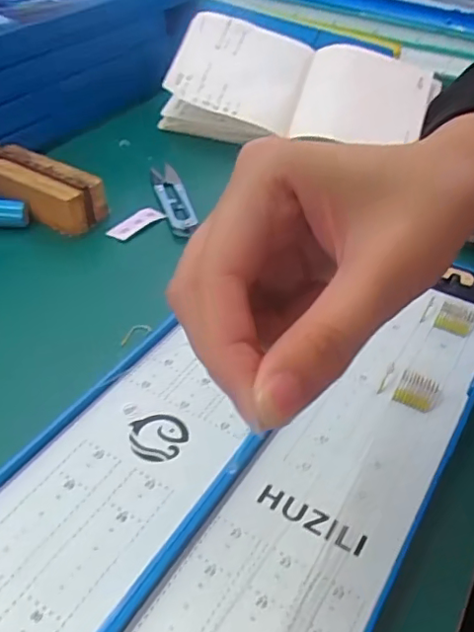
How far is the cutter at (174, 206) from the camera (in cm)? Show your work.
Edge pixels: (154, 168), (184, 238)
True span across the view ≈ 6.1 cm
Span in pixels = √((184 - 154)² + (238 - 168)²) = 76 px
Focal length ≈ 570 px
Depth = focal length · true span / span in pixels = 570 · 6.1 / 76 = 45.8 cm
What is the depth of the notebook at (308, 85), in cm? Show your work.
Edge pixels: (168, 69), (423, 119)
True span across the view ≈ 24.3 cm
Span in pixels = √((423 - 168)² + (119 - 69)²) = 260 px
Depth = focal length · true span / span in pixels = 570 · 24.3 / 260 = 53.3 cm
